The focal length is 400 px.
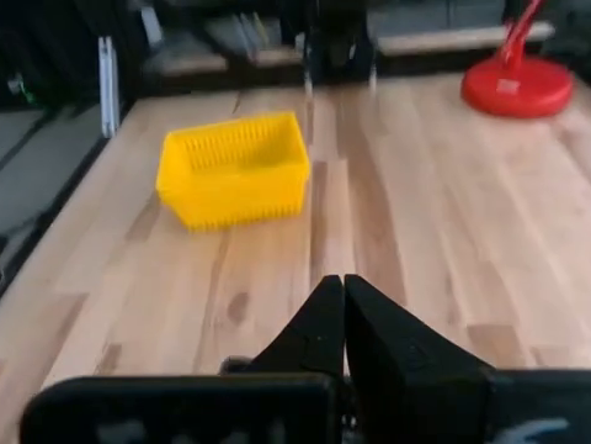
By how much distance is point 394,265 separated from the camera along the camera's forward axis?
1.261ft

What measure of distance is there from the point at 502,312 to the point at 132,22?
701 mm

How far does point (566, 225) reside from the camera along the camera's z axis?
0.39 m

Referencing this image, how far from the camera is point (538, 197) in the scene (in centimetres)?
42.5

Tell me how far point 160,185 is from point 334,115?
30.7 cm

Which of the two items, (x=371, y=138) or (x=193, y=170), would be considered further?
(x=371, y=138)

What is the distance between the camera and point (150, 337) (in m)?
0.36

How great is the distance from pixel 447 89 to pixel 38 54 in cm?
72.8

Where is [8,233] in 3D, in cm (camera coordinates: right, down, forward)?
(-32.5, 1.3, 45.6)

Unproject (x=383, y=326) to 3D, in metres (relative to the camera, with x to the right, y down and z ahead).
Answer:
(0.016, 0.019, 0.073)

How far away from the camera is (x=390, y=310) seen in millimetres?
80

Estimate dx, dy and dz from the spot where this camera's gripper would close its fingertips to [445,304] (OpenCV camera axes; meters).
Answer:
(0.119, 0.054, 0.238)

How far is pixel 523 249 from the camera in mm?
378

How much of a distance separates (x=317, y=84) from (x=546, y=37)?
395 mm

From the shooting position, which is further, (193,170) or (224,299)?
(193,170)

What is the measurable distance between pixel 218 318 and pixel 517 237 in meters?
0.30

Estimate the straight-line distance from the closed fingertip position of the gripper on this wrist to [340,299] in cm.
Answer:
2.3

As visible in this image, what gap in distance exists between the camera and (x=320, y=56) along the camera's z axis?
25.95 inches

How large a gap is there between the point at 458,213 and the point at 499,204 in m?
0.05

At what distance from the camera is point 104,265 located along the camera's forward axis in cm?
43.2

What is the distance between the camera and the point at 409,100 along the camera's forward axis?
61.0 cm

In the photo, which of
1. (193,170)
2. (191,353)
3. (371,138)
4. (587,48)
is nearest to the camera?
(191,353)

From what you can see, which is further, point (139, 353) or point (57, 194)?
point (57, 194)

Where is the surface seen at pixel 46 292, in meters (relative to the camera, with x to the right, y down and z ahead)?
(-0.257, 0.073, 0.414)

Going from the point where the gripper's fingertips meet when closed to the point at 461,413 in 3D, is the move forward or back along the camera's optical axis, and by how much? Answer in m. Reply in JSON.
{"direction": "back", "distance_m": 0.068}

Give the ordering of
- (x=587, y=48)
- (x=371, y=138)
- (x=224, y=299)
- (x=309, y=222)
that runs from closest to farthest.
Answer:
(x=224, y=299) < (x=309, y=222) < (x=371, y=138) < (x=587, y=48)

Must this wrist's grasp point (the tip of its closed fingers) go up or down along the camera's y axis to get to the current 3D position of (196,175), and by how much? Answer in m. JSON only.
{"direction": "up", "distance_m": 0.076}
